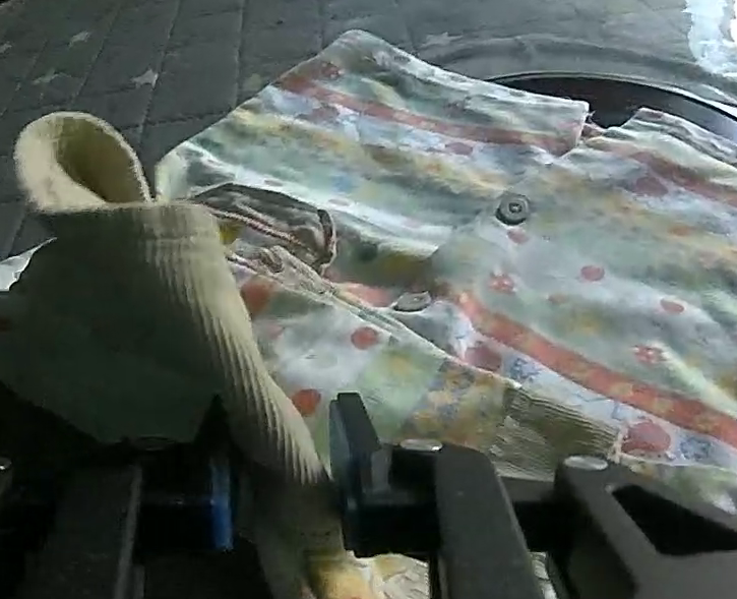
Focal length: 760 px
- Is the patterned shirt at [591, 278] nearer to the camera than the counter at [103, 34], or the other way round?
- the patterned shirt
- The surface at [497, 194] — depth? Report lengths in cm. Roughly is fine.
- 32cm
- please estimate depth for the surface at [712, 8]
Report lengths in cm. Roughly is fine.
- 46cm
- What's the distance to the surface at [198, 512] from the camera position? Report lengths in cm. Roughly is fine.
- 9cm
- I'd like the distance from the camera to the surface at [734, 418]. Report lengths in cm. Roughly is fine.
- 22cm
